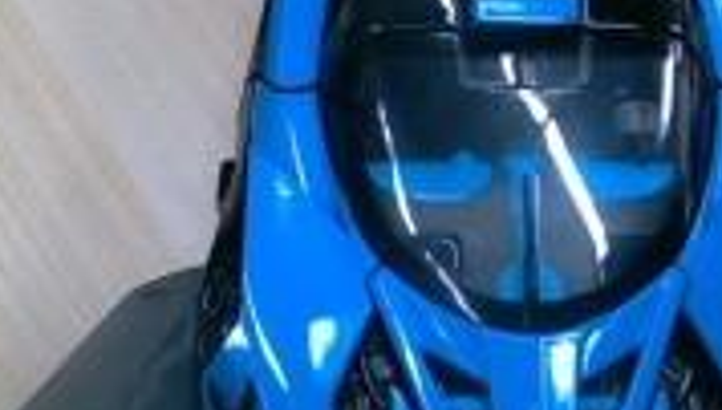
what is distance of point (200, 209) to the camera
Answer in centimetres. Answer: 12.6cm
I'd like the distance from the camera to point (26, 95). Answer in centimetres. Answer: 14.1cm
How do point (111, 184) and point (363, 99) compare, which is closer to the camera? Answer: point (363, 99)
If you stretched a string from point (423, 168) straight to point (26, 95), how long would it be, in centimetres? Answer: 7.5cm
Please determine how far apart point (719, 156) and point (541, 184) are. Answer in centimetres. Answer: 2.1cm
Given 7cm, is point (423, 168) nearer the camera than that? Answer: no
